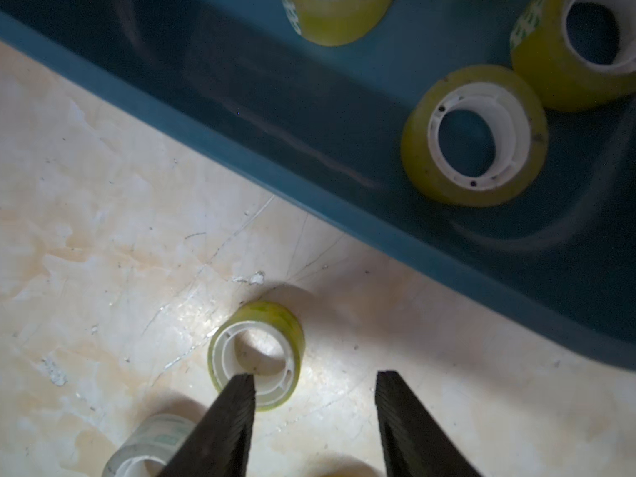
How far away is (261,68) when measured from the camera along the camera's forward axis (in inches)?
4.89

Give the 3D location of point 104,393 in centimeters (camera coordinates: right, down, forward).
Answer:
(-11.0, 7.5, 14.1)

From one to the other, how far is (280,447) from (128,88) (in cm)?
15.2

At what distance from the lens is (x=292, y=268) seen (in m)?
0.132

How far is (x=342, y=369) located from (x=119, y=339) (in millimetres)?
113

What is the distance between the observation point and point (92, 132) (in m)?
0.132

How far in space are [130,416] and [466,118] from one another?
20.8 cm

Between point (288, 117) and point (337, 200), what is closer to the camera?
point (337, 200)

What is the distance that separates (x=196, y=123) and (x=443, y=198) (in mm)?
94

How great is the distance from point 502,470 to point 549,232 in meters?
0.105

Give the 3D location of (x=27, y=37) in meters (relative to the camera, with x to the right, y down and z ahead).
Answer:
(-0.069, -0.044, 0.063)

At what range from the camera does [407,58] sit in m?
0.121

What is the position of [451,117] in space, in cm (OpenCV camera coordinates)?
(5.6, -4.8, 12.0)

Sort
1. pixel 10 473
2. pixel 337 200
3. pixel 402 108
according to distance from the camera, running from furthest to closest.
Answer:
pixel 10 473 > pixel 402 108 > pixel 337 200

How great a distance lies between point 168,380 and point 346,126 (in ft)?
0.473

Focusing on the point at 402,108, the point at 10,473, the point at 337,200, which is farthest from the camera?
the point at 10,473

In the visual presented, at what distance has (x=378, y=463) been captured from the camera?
0.449ft

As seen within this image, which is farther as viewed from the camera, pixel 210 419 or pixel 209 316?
pixel 209 316

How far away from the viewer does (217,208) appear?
132mm

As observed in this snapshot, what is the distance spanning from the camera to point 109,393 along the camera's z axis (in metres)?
0.141

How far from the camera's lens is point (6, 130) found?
0.134 meters

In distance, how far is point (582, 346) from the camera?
2.46 inches

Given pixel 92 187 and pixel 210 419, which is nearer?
pixel 210 419
